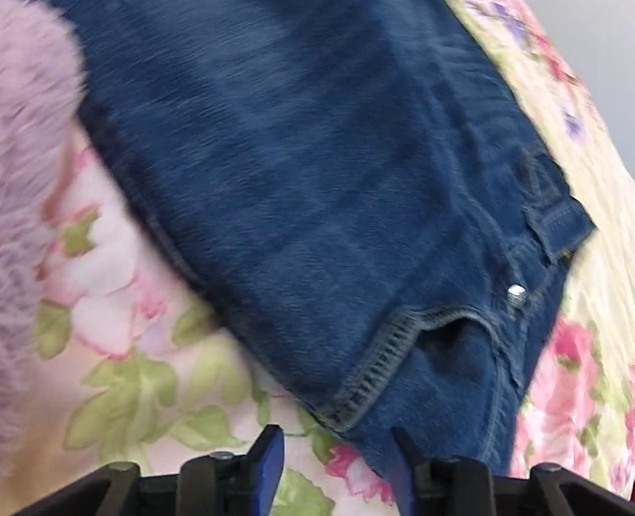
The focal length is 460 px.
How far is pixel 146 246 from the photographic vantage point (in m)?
0.16

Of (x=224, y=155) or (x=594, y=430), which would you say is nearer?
(x=224, y=155)

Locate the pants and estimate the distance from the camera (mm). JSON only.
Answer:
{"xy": [319, 174], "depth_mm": 227}

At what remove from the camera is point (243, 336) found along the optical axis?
163mm

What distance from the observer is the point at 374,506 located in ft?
0.61

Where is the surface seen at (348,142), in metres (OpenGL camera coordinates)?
(0.016, 0.062, -0.241)

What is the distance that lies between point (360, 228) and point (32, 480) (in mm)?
179

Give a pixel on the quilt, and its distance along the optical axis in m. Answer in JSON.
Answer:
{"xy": [196, 394], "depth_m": 0.154}

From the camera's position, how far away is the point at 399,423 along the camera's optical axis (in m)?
0.17

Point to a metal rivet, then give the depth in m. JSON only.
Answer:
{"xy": [517, 289], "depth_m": 0.307}

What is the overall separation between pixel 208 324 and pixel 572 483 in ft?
0.44

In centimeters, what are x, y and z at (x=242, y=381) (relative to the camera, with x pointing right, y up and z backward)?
(-2.9, -4.7, -16.9)

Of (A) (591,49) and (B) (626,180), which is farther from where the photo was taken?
(A) (591,49)

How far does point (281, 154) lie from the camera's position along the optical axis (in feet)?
0.71

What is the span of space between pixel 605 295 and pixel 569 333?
0.453 ft

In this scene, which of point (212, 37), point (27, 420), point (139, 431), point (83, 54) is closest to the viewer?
point (27, 420)

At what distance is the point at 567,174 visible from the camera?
1.613ft

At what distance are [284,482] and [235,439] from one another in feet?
0.10

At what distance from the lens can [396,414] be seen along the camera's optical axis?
0.17 meters

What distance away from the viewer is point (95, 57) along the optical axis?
6.39 inches
